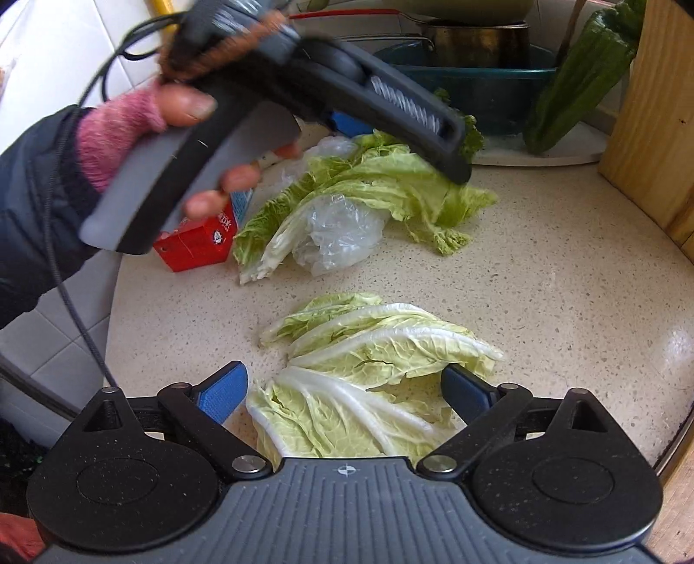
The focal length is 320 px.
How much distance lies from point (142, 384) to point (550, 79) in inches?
15.13

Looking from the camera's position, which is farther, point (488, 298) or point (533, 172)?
point (533, 172)

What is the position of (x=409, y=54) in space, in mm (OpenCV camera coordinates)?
(67, -266, 295)

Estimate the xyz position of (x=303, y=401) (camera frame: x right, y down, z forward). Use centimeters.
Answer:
(-1.9, 4.6, 12.8)

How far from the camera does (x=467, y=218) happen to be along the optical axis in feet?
0.692

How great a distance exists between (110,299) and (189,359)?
0.338m

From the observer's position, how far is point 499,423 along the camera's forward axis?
0.068 meters

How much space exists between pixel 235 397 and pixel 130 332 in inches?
6.62

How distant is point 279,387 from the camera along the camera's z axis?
0.442 feet

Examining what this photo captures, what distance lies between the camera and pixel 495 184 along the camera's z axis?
233 millimetres

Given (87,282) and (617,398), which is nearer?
(617,398)

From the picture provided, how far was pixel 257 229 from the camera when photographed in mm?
226

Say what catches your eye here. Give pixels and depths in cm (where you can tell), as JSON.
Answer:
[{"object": "crumpled clear plastic bag", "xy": [338, 234]}, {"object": "red drink carton", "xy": [195, 242], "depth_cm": 24.1}, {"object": "long green vegetable", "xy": [581, 78], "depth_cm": 15.8}]

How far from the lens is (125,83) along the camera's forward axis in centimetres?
23.9

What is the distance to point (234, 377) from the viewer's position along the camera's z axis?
0.369 feet

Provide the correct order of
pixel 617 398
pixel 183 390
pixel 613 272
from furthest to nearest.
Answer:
pixel 613 272, pixel 617 398, pixel 183 390

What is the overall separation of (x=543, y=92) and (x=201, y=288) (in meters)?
0.315

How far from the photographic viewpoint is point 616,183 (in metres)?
0.194
